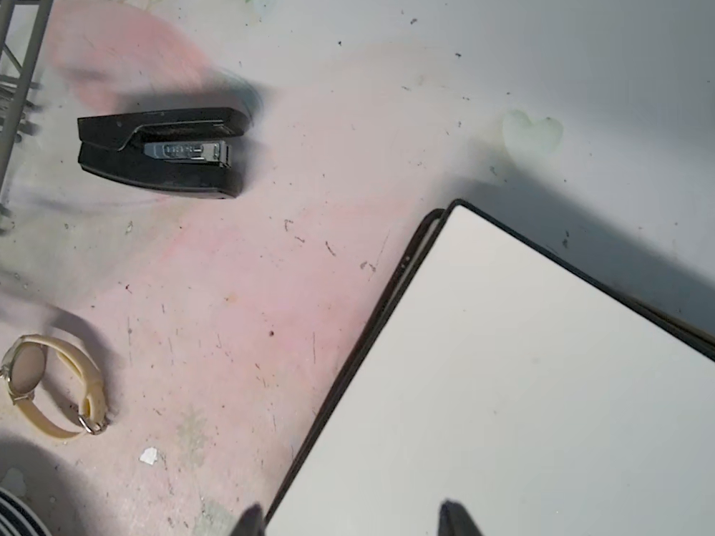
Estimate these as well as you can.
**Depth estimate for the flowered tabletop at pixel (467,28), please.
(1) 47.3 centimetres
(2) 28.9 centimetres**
(2)

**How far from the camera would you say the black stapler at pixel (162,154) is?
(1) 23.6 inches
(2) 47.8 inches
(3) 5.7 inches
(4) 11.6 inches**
(4)

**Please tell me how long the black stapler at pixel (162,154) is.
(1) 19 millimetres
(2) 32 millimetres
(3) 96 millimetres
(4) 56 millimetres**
(3)

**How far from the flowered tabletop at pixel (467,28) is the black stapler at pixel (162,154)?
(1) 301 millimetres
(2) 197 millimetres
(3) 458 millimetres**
(2)

